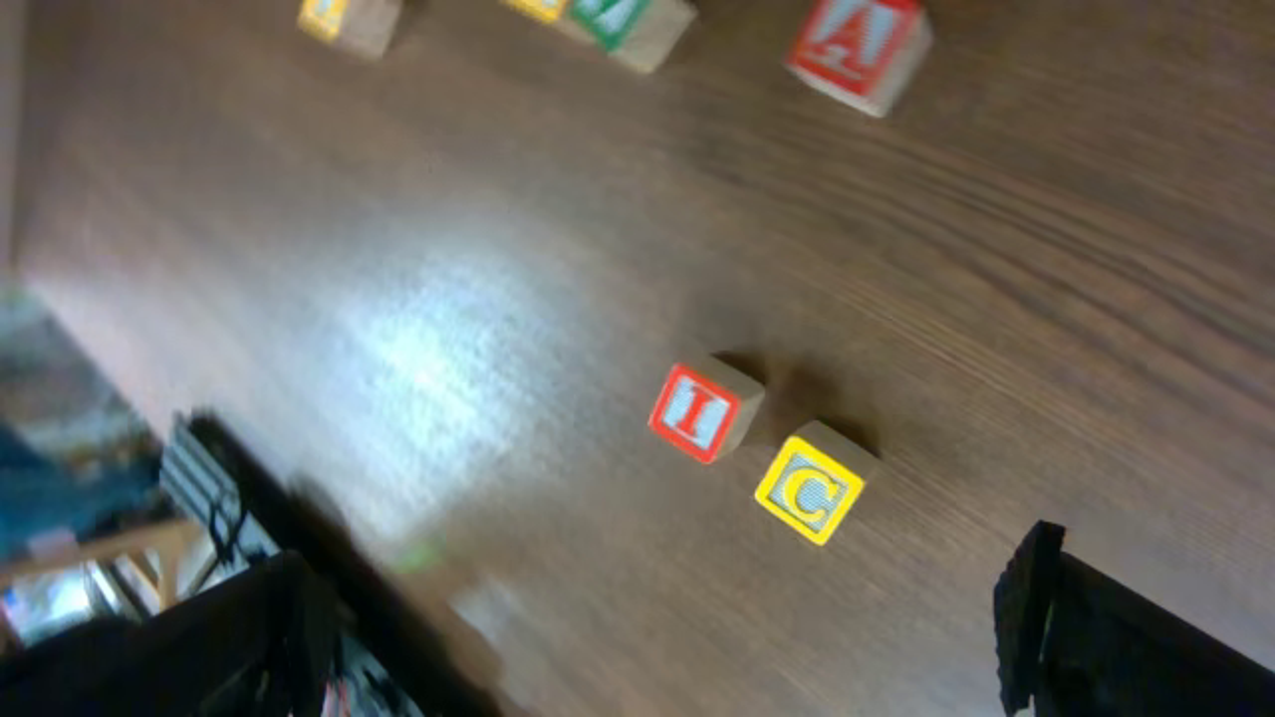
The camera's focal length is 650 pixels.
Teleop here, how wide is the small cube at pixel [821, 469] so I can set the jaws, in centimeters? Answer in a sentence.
The physical width of the small cube at pixel [821, 469] comes out to 2.9 centimeters.

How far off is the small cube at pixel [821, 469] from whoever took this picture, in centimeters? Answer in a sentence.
The small cube at pixel [821, 469] appears at a camera distance of 22.4 centimeters.

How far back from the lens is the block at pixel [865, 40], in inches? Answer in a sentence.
The block at pixel [865, 40] appears at a camera distance of 7.9 inches.

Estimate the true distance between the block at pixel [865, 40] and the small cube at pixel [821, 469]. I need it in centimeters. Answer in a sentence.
Measured point to point, the block at pixel [865, 40] and the small cube at pixel [821, 469] are 14.0 centimeters apart.

